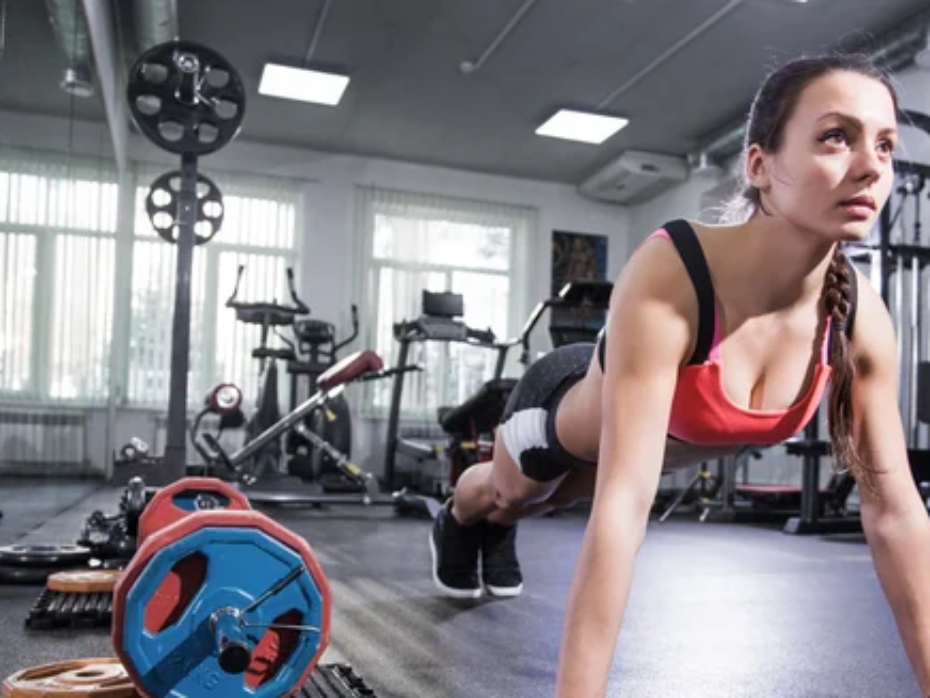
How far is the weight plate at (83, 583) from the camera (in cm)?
214.6
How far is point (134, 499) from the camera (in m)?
2.455
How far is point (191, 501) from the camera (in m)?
2.098
